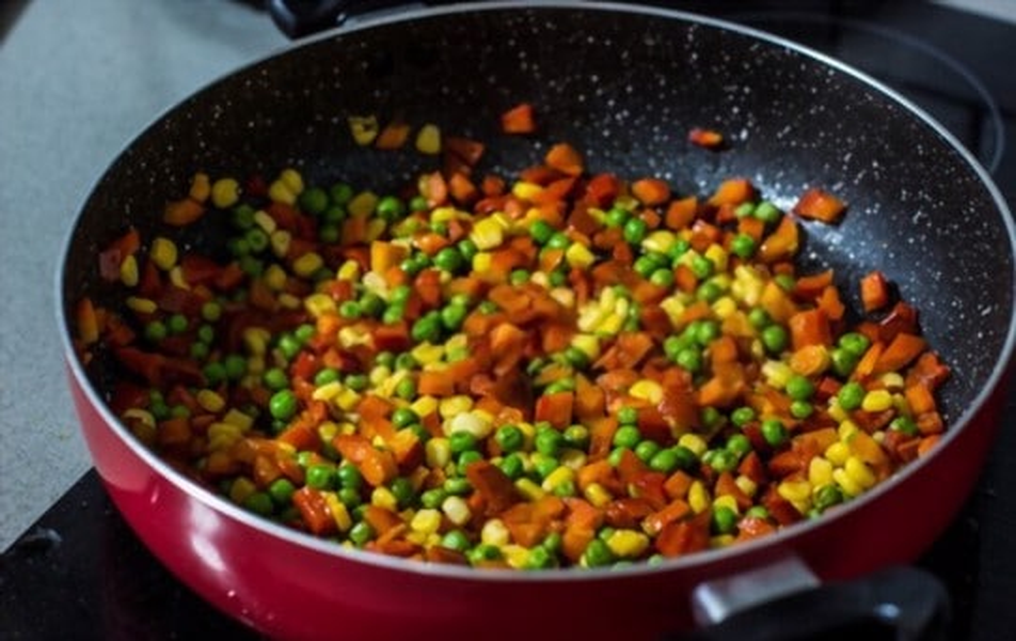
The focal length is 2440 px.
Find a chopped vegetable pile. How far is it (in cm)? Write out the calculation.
Location: (514, 361)
Opposite edges: (78, 331), (936, 384)
Apparent size = sqrt((936 - 78)^2 + (384 - 331)^2) = 860 px
Actual size ≈ 24.0 cm
Depth = focal length * actual size / apparent size = 2440 * 24.0 / 860 = 68.1 cm
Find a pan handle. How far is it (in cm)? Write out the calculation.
Location: (821, 608)
Opposite edges: (663, 638), (949, 604)
Apparent size = sqrt((949 - 663)^2 + (638 - 604)^2) = 288 px
Actual size ≈ 6.0 cm
Depth = focal length * actual size / apparent size = 2440 * 6.0 / 288 = 50.8 cm
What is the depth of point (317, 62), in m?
0.726
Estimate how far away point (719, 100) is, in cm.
73.7
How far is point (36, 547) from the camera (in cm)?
62.2
